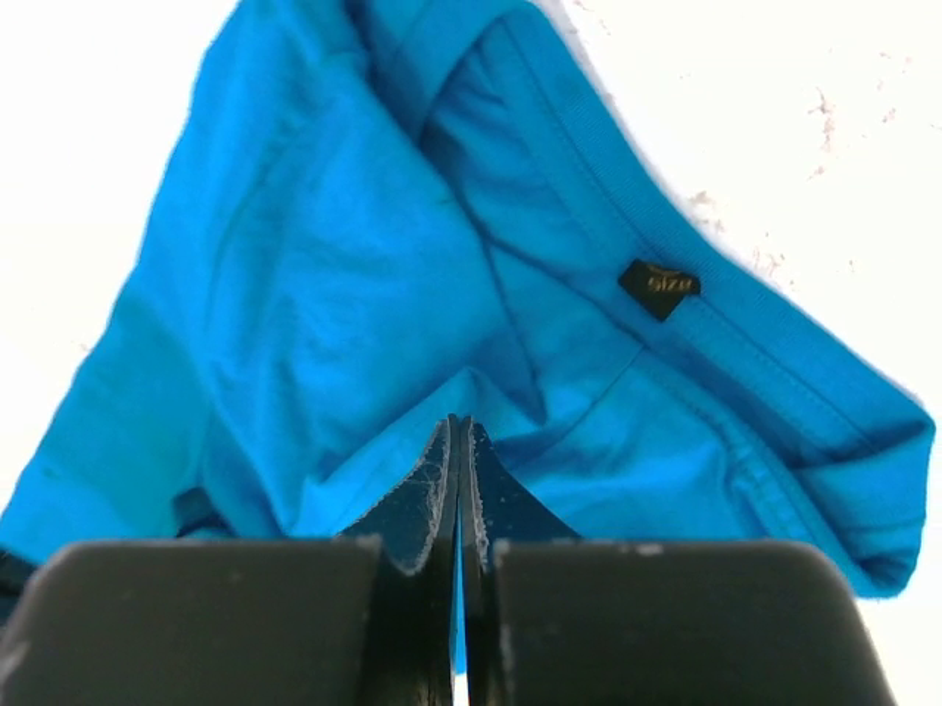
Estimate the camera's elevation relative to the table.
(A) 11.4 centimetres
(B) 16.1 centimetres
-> B
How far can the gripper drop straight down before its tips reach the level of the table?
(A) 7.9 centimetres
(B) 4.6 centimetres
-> B
